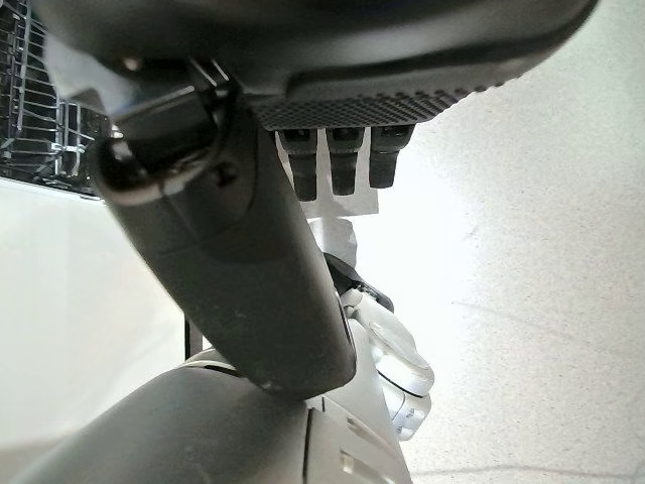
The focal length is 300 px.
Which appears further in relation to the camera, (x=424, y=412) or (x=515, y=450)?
(x=515, y=450)

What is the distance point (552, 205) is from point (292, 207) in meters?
0.682

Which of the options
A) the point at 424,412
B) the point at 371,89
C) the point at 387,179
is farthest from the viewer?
the point at 424,412

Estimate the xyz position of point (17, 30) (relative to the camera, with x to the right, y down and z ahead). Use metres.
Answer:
(-0.393, -0.284, 0.384)

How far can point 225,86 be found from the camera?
5.1 cm

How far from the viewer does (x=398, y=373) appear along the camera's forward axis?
0.268m

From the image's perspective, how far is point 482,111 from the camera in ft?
2.040

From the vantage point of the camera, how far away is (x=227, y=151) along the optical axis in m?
0.050

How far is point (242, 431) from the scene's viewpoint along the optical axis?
3.14 inches

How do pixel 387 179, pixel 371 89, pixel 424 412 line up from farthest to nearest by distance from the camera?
pixel 424 412, pixel 387 179, pixel 371 89

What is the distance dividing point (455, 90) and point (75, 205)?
19.82 inches

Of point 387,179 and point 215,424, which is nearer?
point 215,424

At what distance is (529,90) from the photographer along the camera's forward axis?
1.999 ft

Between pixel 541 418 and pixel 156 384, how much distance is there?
0.698 metres

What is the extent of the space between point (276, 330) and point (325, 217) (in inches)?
23.89

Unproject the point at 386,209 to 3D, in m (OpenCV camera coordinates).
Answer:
(0.136, -0.089, 0.645)

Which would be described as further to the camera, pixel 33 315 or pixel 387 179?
pixel 33 315

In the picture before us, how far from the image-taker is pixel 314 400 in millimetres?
113

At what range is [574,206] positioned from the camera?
0.573 metres

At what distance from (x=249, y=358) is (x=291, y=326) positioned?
14mm

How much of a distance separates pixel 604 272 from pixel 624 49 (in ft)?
1.434

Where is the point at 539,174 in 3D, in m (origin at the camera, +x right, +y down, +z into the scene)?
(0.416, -0.146, 0.589)

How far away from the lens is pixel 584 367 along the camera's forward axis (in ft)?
1.804
